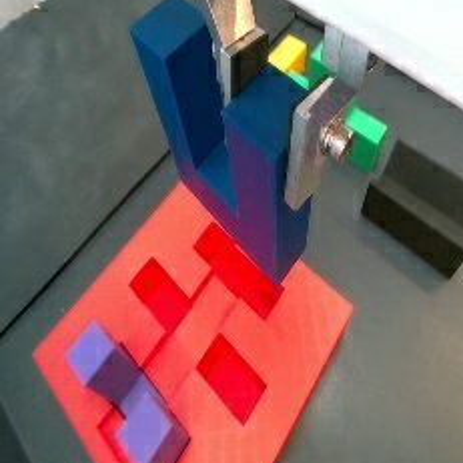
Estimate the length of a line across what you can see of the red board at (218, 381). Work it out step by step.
Physical span ≈ 22.8 cm
Edge pixels: (99, 279), (286, 439)
Span in pixels = √((286 - 99)² + (439 - 279)²) = 246 px
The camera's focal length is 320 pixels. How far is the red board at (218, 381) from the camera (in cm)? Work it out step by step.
Depth = focal length · physical span / span in pixels = 320 · 22.8 / 246 = 29.7 cm
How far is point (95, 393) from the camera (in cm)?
29.2
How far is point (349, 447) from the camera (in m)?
0.30
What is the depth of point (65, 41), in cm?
40.5
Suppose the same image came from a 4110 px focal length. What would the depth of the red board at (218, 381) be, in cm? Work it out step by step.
Depth = focal length · physical span / span in pixels = 4110 · 22.8 / 246 = 380.9 cm
